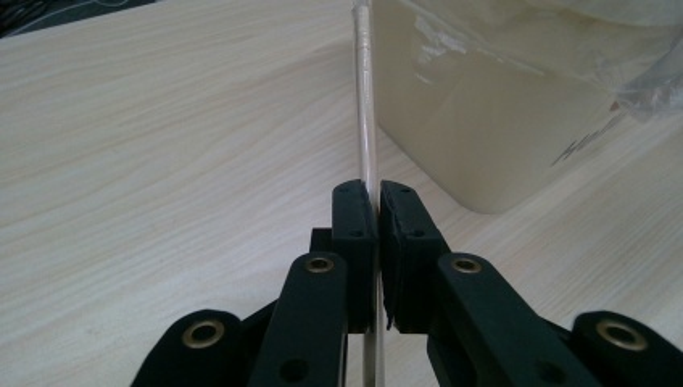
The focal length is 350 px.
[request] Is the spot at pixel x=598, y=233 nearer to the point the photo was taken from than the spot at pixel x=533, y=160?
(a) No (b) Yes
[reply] a
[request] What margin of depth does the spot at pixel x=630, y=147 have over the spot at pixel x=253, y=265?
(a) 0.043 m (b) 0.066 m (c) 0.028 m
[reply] b
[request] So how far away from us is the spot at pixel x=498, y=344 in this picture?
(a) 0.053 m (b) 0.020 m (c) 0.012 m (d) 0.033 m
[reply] a
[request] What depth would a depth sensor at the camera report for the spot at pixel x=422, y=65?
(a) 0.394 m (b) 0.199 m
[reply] b
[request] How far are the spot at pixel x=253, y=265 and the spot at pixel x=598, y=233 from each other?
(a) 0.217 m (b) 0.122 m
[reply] a
